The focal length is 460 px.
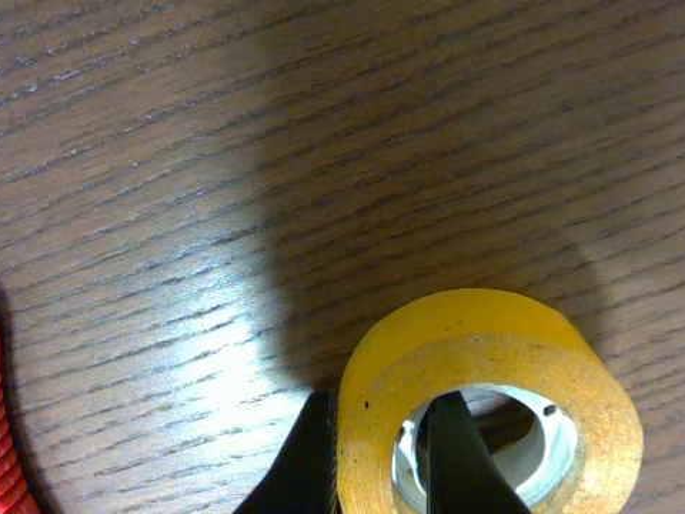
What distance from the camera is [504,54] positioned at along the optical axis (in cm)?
7.4

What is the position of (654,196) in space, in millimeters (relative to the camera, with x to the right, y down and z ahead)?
(57, -11, 80)

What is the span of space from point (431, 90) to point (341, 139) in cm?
1.7

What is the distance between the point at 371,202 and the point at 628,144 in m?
0.046

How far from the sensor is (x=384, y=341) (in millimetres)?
85

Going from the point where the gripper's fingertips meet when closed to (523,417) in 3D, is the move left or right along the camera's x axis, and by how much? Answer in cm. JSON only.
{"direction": "right", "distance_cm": 3.2}

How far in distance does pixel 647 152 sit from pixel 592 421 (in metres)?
0.049

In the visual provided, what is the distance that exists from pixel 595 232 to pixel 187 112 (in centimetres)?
7.6

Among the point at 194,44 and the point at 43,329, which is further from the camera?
the point at 43,329

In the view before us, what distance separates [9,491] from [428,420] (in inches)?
3.64

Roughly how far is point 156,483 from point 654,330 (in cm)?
11.4

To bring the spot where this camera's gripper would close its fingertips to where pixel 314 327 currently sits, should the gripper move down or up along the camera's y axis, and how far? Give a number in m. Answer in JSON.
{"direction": "up", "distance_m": 0.020}

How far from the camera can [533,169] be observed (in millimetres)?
80

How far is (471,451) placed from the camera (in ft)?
0.213

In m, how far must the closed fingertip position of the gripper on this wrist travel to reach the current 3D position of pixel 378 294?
0.028

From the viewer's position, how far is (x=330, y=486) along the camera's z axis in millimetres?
80

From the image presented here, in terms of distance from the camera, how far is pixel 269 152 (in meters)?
0.082

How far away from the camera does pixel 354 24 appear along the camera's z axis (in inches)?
2.91

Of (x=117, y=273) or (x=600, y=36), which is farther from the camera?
(x=117, y=273)

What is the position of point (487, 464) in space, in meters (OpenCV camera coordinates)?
(0.020, 0.028, 0.061)

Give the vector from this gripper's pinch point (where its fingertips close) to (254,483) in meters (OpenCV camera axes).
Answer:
(-0.027, 0.018, 0.013)

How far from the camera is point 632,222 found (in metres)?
0.081

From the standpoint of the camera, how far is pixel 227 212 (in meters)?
0.086

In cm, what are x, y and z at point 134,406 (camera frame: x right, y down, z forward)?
(-4.4, 3.2, 10.2)
